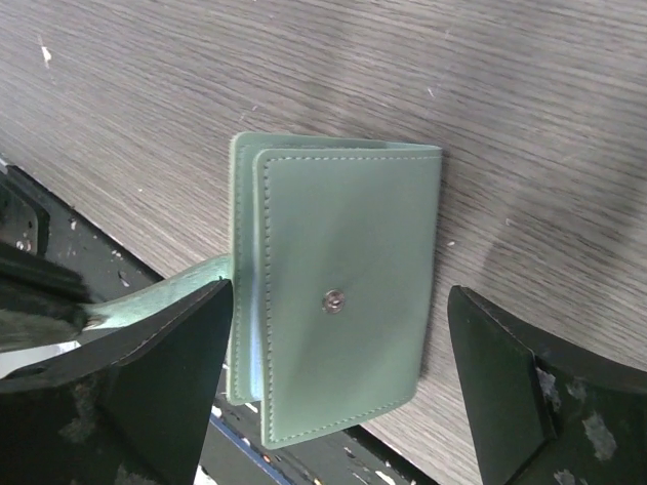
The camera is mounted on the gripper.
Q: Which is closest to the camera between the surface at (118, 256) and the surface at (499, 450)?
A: The surface at (499, 450)
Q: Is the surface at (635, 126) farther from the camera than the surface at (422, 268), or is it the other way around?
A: The surface at (422, 268)
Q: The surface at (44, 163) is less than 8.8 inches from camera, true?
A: Nope
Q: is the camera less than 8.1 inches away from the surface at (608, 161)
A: Yep
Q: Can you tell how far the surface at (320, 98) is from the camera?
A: 7.7 inches
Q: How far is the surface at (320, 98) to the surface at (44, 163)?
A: 10.3 inches
